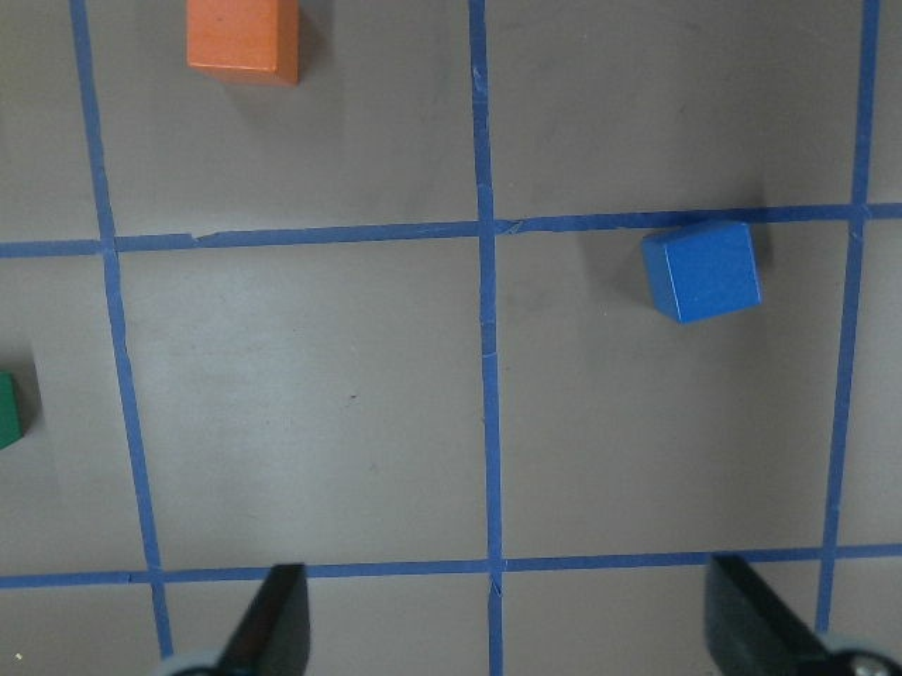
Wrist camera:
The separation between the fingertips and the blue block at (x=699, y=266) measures 10.5 inches.
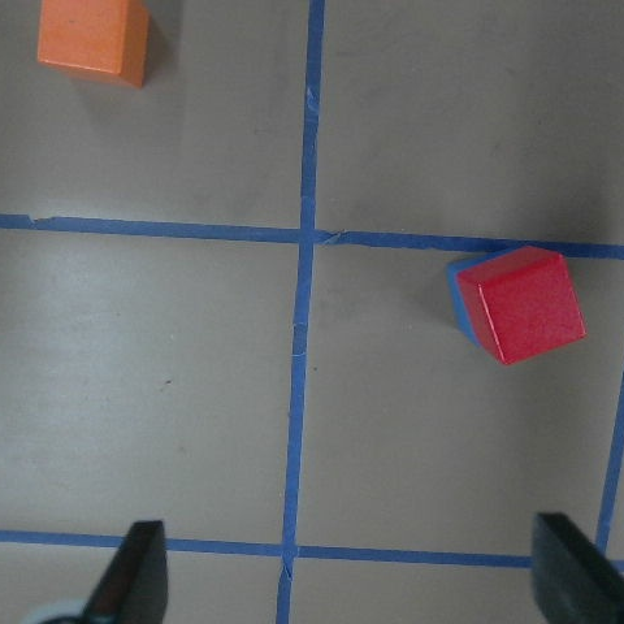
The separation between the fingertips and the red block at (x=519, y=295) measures 8.3 inches.
